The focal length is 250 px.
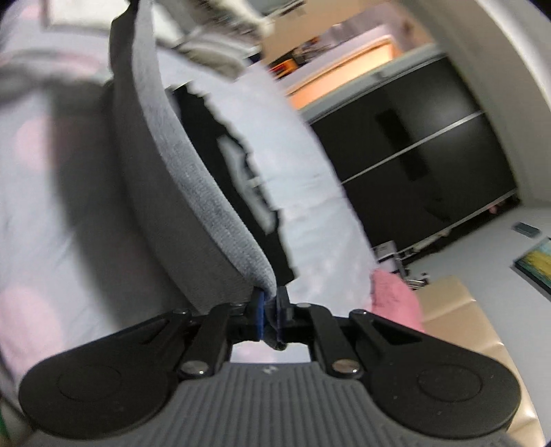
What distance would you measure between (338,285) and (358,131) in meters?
2.353

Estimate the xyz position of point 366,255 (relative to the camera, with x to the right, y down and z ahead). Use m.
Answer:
(0.581, 0.156, 1.488)

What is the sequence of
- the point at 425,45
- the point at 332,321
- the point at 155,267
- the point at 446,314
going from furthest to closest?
1. the point at 425,45
2. the point at 446,314
3. the point at 155,267
4. the point at 332,321

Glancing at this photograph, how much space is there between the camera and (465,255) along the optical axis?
1.973 metres

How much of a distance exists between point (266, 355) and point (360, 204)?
8.584 ft

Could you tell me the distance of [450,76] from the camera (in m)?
2.016

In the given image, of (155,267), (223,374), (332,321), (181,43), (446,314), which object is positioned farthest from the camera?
(446,314)

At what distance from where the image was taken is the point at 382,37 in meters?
3.122

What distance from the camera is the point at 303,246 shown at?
2.176ft

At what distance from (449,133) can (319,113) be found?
1.525 metres

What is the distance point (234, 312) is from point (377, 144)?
9.495 ft

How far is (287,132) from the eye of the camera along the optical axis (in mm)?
1086

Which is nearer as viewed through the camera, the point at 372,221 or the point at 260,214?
the point at 260,214

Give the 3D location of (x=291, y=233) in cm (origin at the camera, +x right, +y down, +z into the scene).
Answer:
(5.0, 0.9, 63.4)

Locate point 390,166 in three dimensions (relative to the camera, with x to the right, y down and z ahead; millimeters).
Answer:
(1297, -694, 2538)

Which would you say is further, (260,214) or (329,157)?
(329,157)

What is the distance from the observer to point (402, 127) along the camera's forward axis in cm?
240.0

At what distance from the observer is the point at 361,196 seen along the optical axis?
8.899 ft

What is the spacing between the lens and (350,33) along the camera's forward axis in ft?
11.668

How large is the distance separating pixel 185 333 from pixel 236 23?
2.376 ft

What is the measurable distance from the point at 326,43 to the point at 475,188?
3.618 meters

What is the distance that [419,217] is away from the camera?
2509mm

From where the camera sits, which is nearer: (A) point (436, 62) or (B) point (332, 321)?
(B) point (332, 321)
